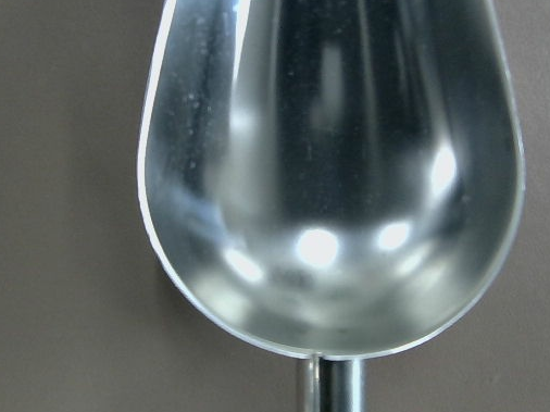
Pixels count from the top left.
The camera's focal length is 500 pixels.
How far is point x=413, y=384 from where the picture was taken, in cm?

approx. 17.6 centimeters

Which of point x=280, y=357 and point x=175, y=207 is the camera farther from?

point x=280, y=357

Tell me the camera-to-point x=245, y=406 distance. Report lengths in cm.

approx. 17.7 centimeters

